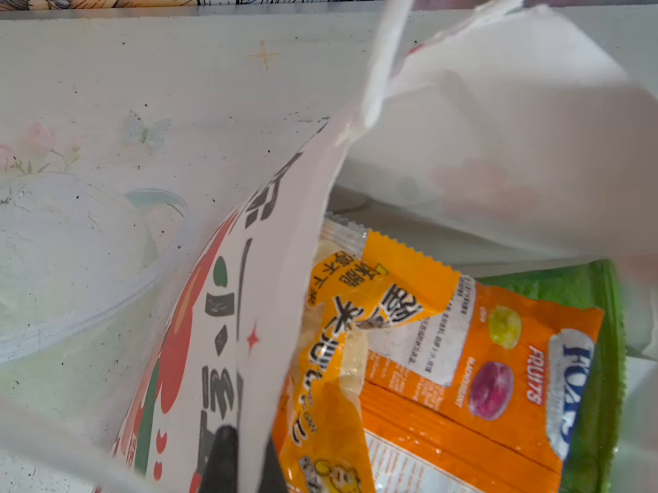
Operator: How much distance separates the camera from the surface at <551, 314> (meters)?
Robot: 0.180 meters
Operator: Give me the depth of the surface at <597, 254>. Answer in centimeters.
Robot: 18.9 centimeters
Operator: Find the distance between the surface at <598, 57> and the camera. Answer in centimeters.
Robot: 11.8 centimeters
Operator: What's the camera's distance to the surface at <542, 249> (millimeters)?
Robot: 200 millimeters
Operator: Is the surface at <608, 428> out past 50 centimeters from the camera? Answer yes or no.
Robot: No
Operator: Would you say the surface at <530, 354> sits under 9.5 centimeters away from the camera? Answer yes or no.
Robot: No
